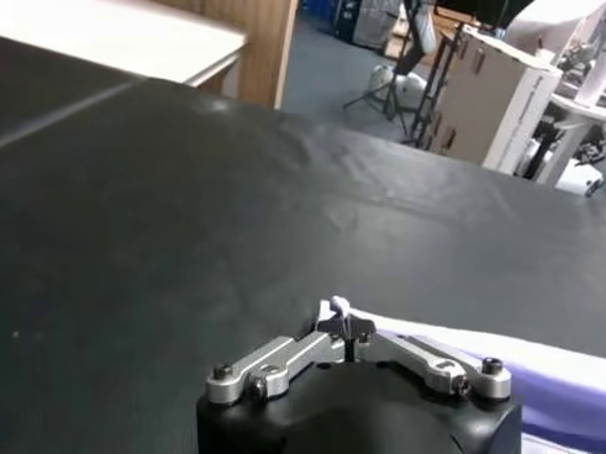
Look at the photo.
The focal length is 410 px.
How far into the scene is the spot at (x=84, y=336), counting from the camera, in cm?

23.9

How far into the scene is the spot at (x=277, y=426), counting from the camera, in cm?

13.6

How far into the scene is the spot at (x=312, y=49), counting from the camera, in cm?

491.7

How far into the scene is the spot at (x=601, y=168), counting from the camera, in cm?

336.2

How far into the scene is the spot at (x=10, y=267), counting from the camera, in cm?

26.9

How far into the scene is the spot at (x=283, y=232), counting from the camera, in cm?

36.3

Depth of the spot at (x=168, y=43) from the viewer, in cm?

82.7

